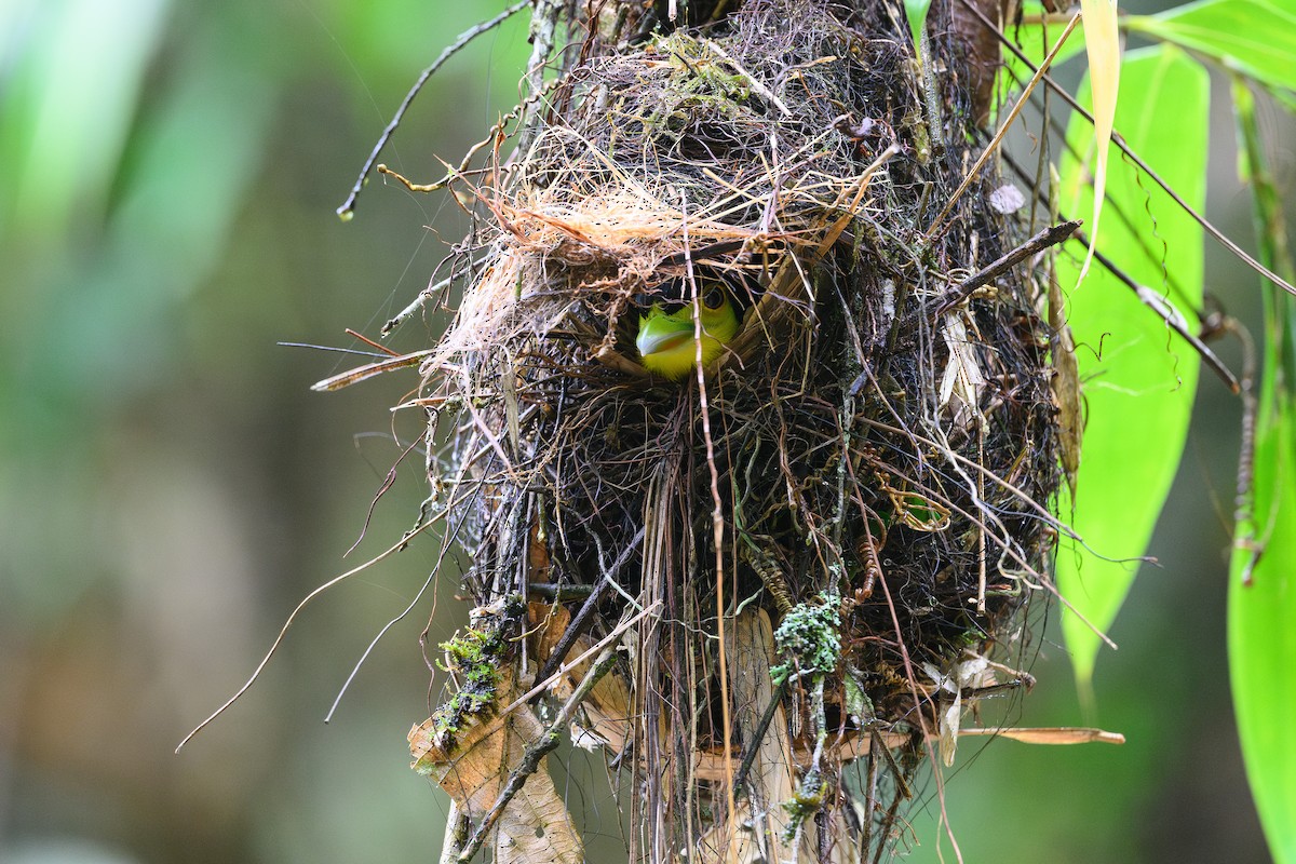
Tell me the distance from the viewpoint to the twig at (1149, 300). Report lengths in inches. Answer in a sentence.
The twig at (1149, 300) sits 21.2 inches from the camera.
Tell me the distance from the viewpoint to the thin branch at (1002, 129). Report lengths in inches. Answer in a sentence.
The thin branch at (1002, 129) sits 17.1 inches from the camera.
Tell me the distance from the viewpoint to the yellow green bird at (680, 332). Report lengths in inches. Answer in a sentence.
The yellow green bird at (680, 332) sits 18.5 inches from the camera.
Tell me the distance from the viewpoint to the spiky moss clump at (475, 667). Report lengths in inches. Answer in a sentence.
The spiky moss clump at (475, 667) sits 18.4 inches from the camera.
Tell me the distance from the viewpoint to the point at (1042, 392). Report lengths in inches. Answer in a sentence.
The point at (1042, 392) sits 20.5 inches from the camera.
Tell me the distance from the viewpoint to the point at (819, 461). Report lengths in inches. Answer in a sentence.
The point at (819, 461) sits 18.3 inches from the camera.
